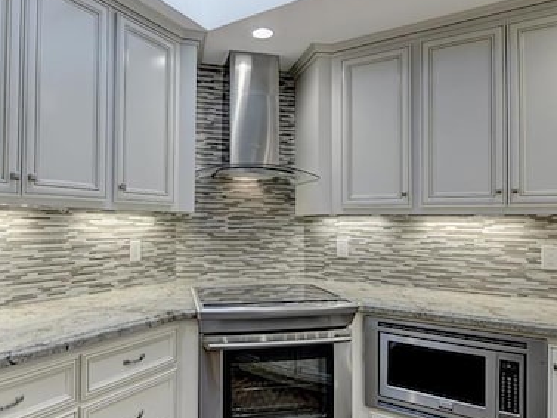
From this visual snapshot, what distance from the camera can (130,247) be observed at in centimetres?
260

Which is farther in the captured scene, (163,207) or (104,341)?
(163,207)

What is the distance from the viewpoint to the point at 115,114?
2132 millimetres

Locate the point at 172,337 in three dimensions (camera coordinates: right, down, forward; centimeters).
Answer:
(-49, 59, 200)

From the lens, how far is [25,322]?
1665mm

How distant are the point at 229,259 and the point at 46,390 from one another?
1666 millimetres

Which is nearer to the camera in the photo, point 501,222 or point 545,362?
point 545,362

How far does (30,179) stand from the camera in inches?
67.9

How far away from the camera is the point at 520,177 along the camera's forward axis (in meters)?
2.27

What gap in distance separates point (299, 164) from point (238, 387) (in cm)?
150

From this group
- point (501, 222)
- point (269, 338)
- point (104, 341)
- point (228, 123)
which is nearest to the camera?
point (104, 341)

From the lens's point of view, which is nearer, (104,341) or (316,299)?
(104,341)

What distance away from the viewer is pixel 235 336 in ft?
6.76

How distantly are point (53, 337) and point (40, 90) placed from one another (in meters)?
0.97

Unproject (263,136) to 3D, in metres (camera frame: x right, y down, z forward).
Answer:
(-0.10, -0.45, 2.92)

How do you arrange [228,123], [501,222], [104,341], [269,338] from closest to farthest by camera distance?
1. [104,341]
2. [269,338]
3. [501,222]
4. [228,123]

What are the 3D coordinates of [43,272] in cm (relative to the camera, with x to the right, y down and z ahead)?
(-113, 31, 211)

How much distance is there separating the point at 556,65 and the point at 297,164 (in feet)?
4.75

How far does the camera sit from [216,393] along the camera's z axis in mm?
2032

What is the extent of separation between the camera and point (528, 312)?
2.11 meters

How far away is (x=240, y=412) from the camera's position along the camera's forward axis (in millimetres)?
2079

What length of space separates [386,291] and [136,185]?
4.95 ft

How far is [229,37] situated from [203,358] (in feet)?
5.82
